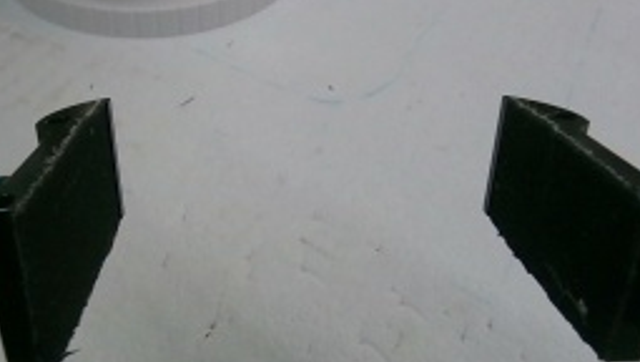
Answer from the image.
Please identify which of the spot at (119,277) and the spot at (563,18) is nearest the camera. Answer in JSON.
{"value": "spot at (119,277)"}
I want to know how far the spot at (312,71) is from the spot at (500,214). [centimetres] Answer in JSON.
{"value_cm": 15.1}
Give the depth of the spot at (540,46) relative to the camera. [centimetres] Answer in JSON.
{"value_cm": 27.1}
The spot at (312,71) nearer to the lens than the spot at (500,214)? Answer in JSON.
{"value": false}
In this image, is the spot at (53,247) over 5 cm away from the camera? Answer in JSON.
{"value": true}
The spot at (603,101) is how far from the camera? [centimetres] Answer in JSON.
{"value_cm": 25.0}
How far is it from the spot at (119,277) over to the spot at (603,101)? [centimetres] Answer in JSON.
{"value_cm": 21.3}
